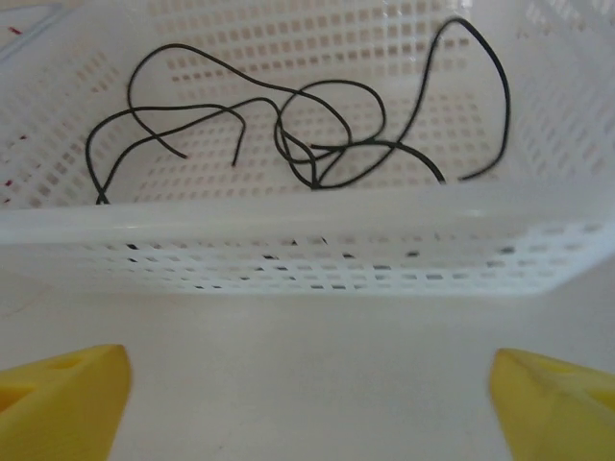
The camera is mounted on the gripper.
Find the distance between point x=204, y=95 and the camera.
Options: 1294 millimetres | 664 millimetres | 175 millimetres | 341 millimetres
341 millimetres
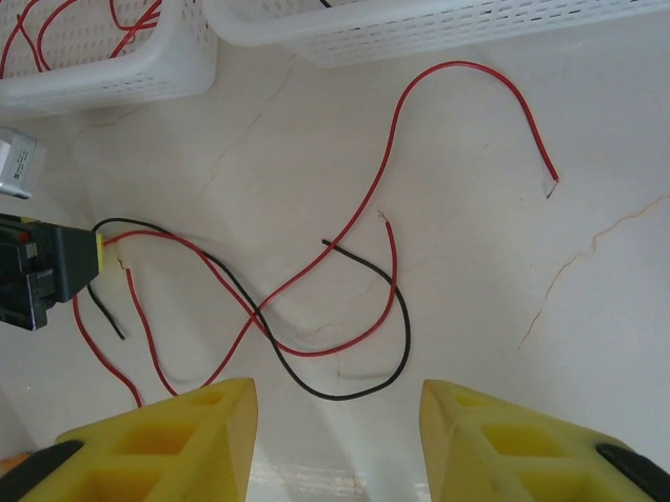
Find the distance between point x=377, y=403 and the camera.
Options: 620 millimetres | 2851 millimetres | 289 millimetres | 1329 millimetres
289 millimetres
